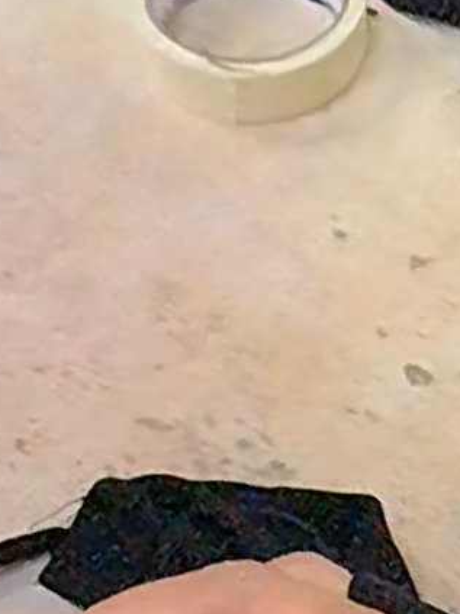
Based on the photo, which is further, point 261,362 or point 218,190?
point 218,190

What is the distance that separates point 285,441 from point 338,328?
50 mm

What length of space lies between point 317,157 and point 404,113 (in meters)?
0.04

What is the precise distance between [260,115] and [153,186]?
1.99 inches

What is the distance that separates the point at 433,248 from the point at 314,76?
0.301 feet

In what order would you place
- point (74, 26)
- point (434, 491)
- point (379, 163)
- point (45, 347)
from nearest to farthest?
1. point (434, 491)
2. point (45, 347)
3. point (379, 163)
4. point (74, 26)

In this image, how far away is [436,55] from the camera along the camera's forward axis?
1.435ft

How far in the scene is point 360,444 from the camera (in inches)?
13.44

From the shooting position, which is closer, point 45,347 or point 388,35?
point 45,347

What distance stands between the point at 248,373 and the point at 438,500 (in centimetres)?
7.9

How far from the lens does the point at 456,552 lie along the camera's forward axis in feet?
1.03

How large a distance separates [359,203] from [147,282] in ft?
0.28

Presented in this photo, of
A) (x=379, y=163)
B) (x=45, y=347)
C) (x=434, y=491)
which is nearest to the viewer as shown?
(x=434, y=491)

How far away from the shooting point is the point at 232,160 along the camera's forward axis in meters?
0.41

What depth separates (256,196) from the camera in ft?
1.32

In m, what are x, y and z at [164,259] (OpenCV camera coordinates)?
(-0.024, -0.017, 0.395)

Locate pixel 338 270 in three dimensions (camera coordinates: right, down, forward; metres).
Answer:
(0.040, -0.013, 0.386)

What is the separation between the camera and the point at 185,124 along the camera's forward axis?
0.43 meters

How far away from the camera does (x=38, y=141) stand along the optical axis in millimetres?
437

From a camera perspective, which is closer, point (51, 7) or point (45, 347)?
point (45, 347)

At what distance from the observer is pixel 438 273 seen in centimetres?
38.6

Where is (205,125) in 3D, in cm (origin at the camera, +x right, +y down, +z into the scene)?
(-0.9, -7.0, 42.3)

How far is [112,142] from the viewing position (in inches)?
17.22
